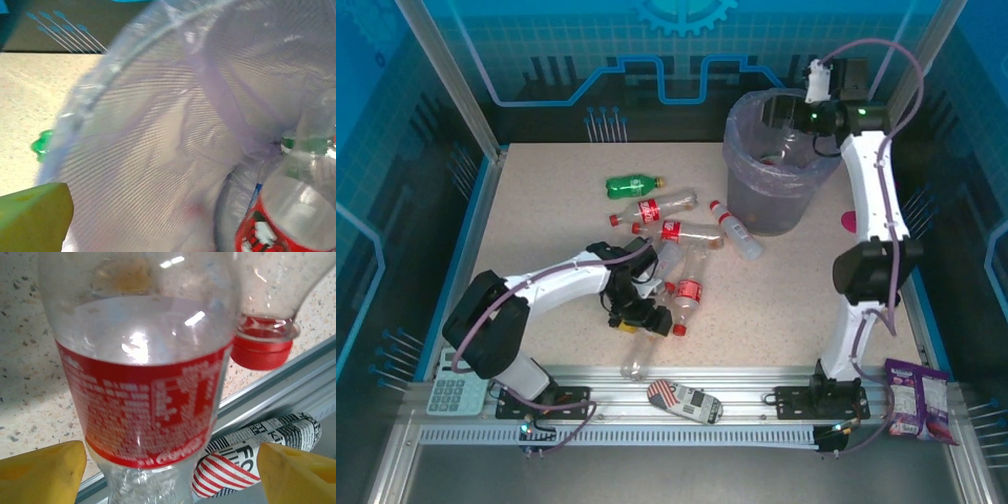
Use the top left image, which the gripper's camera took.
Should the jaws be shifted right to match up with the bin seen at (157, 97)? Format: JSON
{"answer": false}
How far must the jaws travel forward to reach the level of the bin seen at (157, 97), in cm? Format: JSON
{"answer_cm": 11.7}
